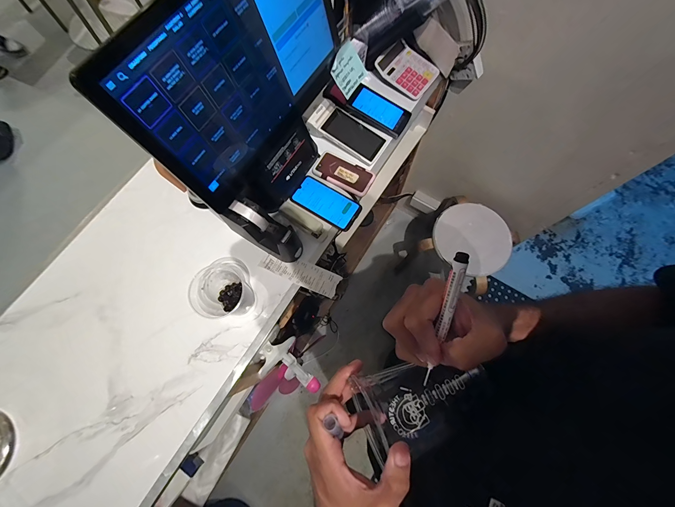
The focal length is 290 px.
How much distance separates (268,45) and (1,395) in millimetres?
800

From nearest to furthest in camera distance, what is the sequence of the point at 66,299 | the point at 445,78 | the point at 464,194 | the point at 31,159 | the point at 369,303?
1. the point at 66,299
2. the point at 445,78
3. the point at 464,194
4. the point at 369,303
5. the point at 31,159

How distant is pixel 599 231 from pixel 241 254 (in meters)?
1.73

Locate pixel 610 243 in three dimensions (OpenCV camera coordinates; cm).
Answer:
(134.2, -4.7, 143.5)

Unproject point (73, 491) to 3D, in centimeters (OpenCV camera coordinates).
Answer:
(-46.3, 41.6, 51.2)

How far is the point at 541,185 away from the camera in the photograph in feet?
3.09

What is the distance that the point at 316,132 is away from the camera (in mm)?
696

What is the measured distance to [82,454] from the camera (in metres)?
0.53

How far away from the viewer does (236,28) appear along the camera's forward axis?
37.0cm

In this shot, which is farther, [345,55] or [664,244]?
[664,244]

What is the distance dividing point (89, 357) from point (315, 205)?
21.59 inches

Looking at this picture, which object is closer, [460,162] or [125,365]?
[125,365]

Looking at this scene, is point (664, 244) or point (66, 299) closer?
point (66, 299)

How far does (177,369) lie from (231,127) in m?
0.47

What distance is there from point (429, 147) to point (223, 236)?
82.0cm

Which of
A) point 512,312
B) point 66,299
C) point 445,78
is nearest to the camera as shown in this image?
point 512,312

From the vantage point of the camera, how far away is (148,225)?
2.181 feet

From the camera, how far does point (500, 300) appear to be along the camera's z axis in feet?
4.46

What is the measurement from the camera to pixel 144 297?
60.9cm

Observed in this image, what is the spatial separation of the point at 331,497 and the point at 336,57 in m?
0.63

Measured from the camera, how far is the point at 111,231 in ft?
2.15

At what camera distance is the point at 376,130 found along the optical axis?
0.70 m

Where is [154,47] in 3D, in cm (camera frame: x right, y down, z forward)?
(-19.3, -21.6, 30.7)
